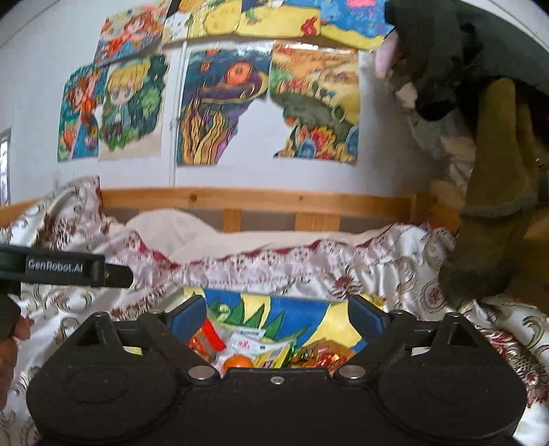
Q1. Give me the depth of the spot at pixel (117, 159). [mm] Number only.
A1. 697

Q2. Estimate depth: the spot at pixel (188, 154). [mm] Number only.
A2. 699

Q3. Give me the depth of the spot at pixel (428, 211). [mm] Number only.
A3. 627

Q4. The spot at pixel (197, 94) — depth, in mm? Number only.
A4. 653

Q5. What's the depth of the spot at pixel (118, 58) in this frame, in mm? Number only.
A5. 605

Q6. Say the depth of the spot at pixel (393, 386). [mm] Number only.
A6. 47

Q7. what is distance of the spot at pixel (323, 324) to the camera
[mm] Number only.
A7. 385

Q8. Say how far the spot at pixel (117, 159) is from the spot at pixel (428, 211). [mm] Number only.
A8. 968

